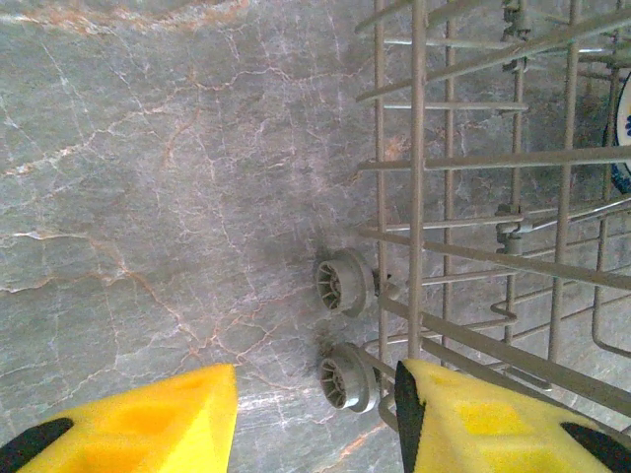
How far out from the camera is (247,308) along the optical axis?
0.196m

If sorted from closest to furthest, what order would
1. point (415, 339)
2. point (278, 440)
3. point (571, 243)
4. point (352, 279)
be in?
point (415, 339)
point (352, 279)
point (278, 440)
point (571, 243)

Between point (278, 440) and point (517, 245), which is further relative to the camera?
point (517, 245)

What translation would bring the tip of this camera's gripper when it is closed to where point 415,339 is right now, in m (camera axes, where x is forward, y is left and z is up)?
(0.052, -0.038, -0.004)

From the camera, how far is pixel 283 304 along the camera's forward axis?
0.673 ft

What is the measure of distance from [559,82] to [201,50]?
0.275 m

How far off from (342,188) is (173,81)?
0.100 meters

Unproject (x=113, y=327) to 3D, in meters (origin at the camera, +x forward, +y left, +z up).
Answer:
(0.167, 0.085, -0.039)

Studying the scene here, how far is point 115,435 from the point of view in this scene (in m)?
0.062

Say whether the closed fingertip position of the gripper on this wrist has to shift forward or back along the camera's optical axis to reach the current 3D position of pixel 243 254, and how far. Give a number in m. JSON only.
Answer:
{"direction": "forward", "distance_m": 0.098}

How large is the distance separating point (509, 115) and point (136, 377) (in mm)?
277

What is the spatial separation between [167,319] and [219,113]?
9.8cm

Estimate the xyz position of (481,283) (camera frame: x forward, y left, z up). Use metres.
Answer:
(0.279, -0.124, -0.033)

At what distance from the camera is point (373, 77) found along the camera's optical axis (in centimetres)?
21.7

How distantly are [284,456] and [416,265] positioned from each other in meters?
0.145

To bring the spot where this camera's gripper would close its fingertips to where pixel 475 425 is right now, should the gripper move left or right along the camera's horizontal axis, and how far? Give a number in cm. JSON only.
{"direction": "right", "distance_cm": 2.9}

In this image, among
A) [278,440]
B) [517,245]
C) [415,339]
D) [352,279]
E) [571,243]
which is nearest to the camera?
[415,339]

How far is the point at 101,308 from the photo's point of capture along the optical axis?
0.538 ft

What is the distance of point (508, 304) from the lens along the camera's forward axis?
0.252 m

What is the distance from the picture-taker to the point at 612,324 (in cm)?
38.2

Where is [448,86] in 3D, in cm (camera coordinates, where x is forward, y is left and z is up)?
(23.6, -8.4, 9.3)

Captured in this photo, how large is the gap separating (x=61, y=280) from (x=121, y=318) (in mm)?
29

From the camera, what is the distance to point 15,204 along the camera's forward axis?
0.146 m

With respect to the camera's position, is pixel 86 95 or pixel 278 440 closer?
pixel 86 95

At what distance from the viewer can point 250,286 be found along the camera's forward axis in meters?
0.195

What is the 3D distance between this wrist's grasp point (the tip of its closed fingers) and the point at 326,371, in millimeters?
128
